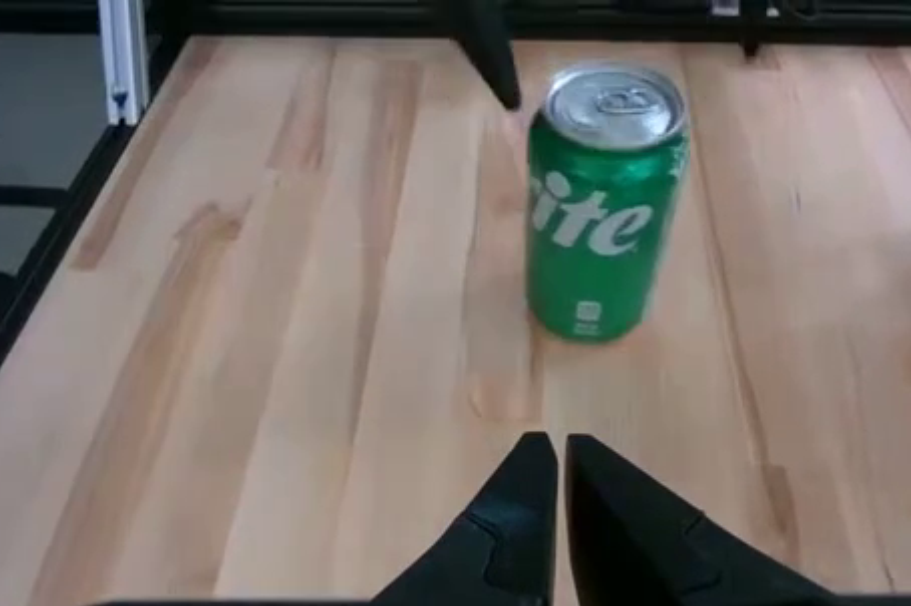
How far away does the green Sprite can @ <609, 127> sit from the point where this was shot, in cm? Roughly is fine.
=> roughly 24 cm
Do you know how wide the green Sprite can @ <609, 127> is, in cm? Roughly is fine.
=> roughly 6 cm
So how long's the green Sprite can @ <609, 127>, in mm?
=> roughly 127 mm
